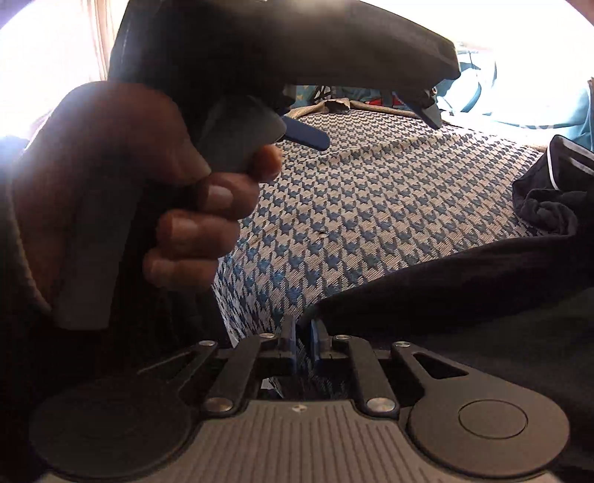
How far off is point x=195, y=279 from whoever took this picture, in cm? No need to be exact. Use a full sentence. The range from the camera to point x=195, y=279 is 10 centimetres.
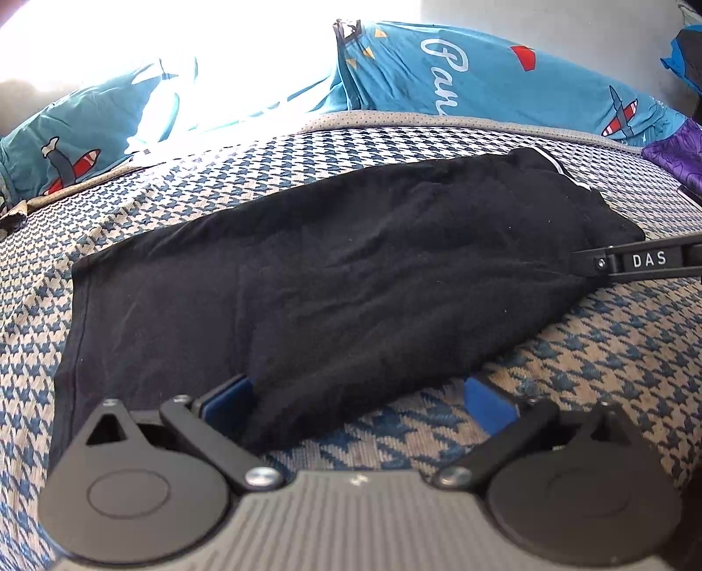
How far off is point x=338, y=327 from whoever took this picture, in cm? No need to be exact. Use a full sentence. The range from the camera to point x=338, y=327 is 18 centimetres.
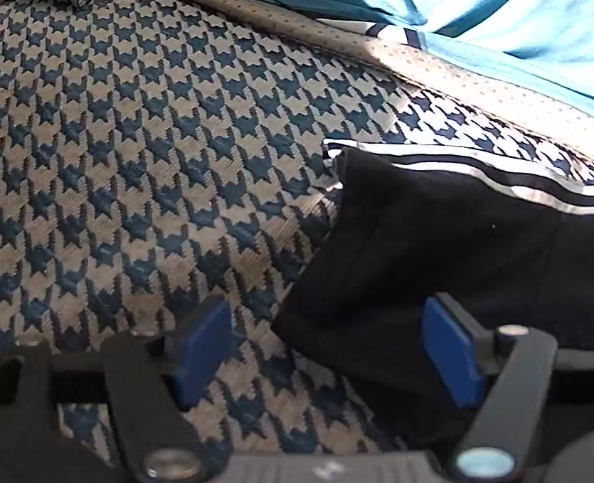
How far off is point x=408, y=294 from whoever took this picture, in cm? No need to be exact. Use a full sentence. The range from the camera to point x=408, y=294 is 23 centimetres.
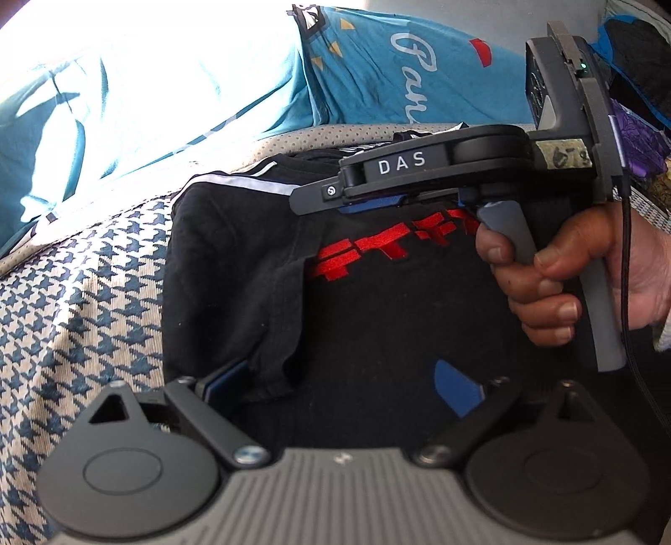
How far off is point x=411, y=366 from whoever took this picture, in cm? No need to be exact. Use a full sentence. The range from the camera to point x=411, y=366 is 16 centimetres.
